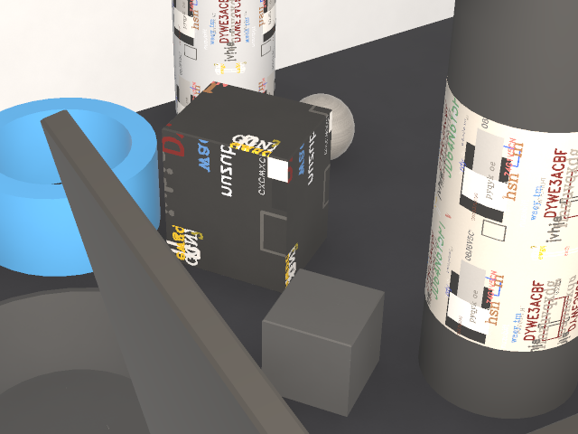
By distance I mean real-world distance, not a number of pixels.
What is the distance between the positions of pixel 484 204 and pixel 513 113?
45 millimetres

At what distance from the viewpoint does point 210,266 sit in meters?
0.64

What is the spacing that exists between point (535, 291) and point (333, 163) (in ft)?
0.78

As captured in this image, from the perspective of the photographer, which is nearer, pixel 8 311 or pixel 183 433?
pixel 183 433

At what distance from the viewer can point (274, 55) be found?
0.75m

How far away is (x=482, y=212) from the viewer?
19.87 inches

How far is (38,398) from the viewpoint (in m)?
0.56

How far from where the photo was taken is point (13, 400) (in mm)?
557

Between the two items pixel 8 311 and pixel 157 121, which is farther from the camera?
pixel 157 121

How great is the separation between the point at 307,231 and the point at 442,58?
10.13 inches

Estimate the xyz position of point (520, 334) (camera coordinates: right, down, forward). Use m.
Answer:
(0.099, 0.050, 0.531)

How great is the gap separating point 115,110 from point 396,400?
0.768 feet

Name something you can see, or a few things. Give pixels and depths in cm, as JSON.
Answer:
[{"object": "box", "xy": [247, 183], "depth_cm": 60.3}]

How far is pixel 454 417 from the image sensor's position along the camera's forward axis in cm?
56.0

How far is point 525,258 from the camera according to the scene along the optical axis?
0.51 metres

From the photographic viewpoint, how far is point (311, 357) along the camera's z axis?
0.55 m

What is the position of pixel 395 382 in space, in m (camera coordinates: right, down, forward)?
(0.049, 0.077, 0.578)
